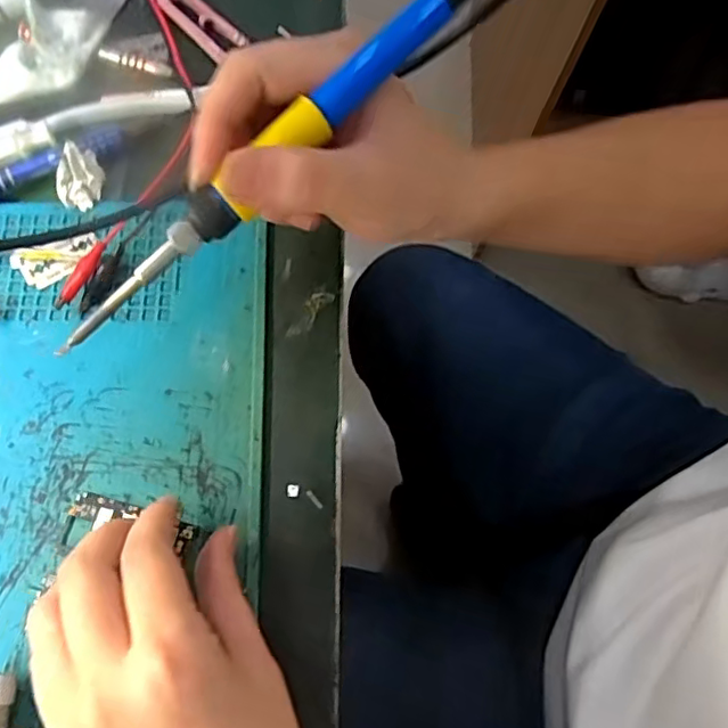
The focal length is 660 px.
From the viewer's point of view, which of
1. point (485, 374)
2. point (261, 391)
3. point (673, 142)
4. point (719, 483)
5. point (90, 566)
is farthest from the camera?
point (485, 374)

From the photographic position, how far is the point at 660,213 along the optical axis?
0.360 metres

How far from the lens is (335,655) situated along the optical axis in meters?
0.276

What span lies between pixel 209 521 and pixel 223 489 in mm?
16

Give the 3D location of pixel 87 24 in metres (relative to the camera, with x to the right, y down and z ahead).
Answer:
(-0.159, -0.193, 0.363)

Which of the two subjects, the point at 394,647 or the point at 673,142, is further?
the point at 394,647

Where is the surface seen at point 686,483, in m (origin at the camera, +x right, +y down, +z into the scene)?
(0.211, 0.082, 0.478)

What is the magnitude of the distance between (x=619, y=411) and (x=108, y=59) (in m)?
0.444

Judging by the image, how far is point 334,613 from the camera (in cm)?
28.4

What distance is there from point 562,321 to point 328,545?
0.382m

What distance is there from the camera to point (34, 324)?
31.3 centimetres

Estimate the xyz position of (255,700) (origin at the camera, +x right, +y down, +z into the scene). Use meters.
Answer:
(-0.038, 0.118, 0.221)

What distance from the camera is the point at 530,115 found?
103.6 centimetres

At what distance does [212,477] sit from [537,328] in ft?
1.247

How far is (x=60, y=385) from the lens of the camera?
0.303 metres

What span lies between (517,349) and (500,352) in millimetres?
15

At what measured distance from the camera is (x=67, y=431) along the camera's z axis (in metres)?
0.295

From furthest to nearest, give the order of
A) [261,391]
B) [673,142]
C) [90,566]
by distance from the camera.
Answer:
1. [673,142]
2. [261,391]
3. [90,566]

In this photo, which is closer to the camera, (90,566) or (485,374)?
(90,566)

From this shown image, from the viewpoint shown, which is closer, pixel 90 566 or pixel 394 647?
pixel 90 566

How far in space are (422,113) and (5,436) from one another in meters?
0.236

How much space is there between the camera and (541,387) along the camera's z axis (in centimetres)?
56.8

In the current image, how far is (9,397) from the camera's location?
297 millimetres
